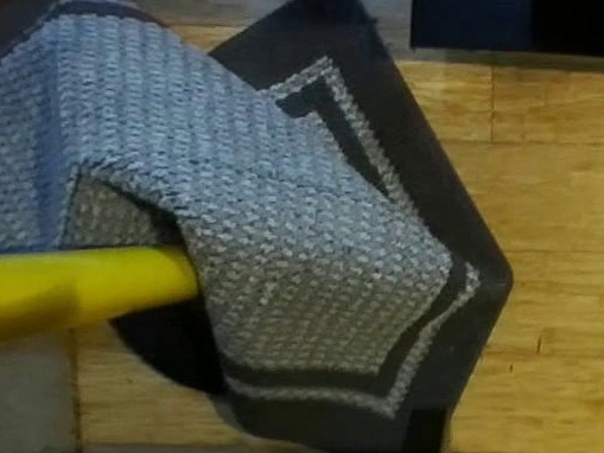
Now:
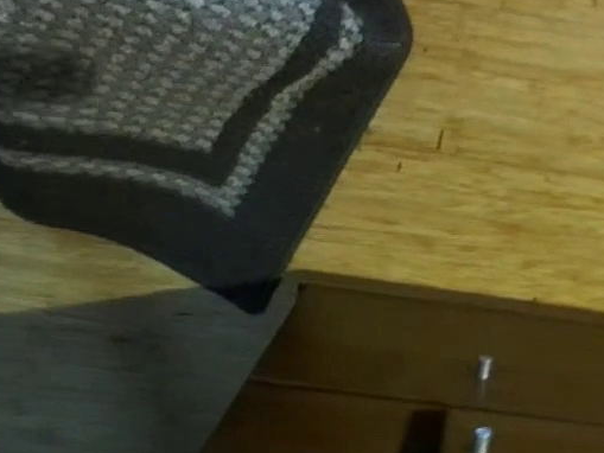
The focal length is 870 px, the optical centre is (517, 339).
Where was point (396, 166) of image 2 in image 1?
[509, 368]
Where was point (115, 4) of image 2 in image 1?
[329, 284]
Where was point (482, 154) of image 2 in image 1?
[570, 352]
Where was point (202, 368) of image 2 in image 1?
out of view
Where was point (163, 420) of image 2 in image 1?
out of view
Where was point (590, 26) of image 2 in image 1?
out of view
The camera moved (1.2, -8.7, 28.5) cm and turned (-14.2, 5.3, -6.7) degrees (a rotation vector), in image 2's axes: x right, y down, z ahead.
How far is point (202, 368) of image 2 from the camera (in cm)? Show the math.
Match in image 1: out of view, so can't triangulate
Depth by eye ~ 94.0 cm
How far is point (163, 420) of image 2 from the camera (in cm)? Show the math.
Match in image 1: out of view, so can't triangulate
Depth by eye ~ 95.9 cm
